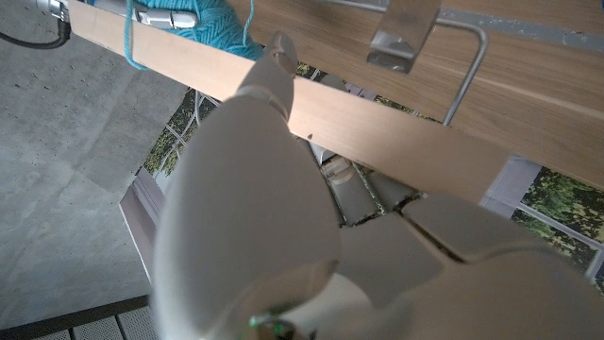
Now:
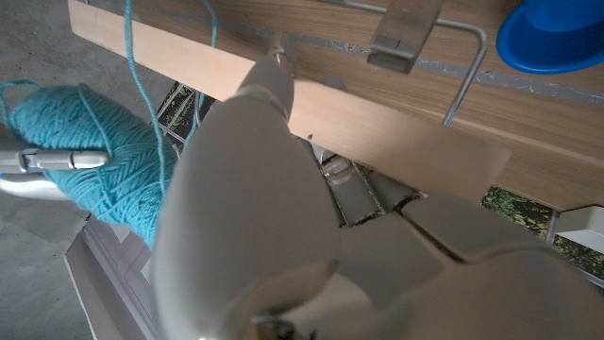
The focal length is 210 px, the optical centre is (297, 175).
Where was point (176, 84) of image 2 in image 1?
hidden
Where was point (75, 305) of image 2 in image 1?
[128, 246]
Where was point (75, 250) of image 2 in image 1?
[128, 200]
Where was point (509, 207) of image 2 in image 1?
[568, 195]
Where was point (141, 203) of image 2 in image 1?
hidden
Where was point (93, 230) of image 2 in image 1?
[142, 184]
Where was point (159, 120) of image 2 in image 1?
hidden
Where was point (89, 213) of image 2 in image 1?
[137, 169]
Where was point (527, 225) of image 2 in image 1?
[587, 216]
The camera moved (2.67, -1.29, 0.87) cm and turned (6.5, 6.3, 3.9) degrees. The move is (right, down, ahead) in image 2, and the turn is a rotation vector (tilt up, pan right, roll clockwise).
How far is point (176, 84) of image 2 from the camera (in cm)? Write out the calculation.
In image 1: hidden, so can't triangulate
Estimated depth ≈ 93.0 cm
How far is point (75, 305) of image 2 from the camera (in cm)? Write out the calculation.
In image 1: (128, 246)
Lens distortion: small, but non-square pixels can throw off triangulation
Estimated depth ≈ 99.7 cm
